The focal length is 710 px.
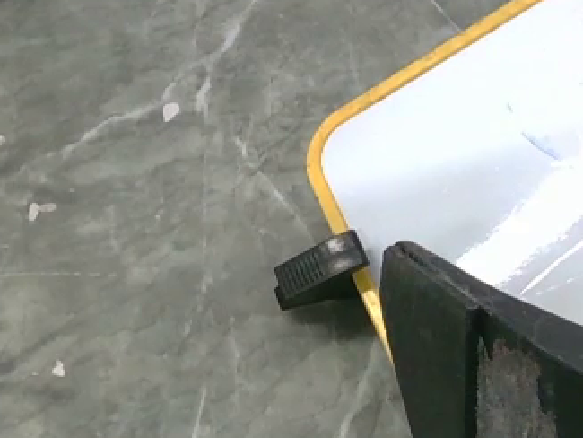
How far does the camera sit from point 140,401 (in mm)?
243

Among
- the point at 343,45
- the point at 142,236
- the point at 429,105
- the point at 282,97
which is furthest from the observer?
the point at 343,45

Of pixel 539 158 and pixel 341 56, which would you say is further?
pixel 341 56

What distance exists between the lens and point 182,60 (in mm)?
326

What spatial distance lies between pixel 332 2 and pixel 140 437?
0.753 ft

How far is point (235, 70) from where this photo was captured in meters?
0.326

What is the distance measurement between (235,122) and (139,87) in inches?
1.91

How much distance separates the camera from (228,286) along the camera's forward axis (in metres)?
0.269

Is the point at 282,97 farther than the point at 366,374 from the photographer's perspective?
Yes

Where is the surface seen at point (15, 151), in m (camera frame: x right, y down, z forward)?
(-0.118, -0.029, 0.289)

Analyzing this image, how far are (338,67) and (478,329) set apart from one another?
0.241 meters

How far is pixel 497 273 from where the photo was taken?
0.754 feet

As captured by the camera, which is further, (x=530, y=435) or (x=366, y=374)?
(x=366, y=374)

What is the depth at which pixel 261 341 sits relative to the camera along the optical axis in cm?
26.0

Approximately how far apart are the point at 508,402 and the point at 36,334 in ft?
0.633

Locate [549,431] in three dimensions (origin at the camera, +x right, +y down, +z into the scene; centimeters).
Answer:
(3.0, 2.5, 9.0)

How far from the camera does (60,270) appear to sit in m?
0.264

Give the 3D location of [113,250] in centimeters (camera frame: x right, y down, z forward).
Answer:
(-6.9, 1.2, 27.1)

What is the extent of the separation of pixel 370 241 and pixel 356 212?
12mm

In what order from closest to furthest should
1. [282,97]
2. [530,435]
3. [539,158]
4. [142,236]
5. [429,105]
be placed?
[530,435]
[539,158]
[429,105]
[142,236]
[282,97]

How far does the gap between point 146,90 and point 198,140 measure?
3.7cm

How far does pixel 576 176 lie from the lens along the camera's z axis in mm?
227

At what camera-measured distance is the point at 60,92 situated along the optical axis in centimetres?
30.8
